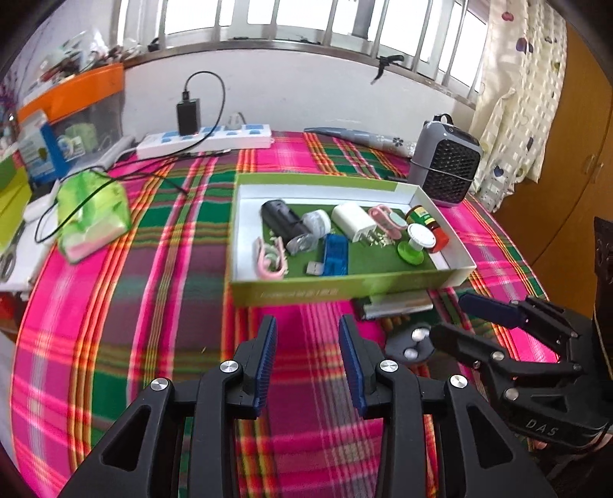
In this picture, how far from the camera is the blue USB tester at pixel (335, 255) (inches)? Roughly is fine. 8 inches
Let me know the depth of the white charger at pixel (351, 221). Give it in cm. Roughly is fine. 23 centimetres
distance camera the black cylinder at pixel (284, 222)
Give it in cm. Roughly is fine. 22 centimetres
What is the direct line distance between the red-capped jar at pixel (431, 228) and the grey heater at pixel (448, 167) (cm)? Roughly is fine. 13 centimetres
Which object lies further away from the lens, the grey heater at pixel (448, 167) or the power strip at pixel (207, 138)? the power strip
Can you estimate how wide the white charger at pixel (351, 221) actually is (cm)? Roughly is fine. 4 centimetres
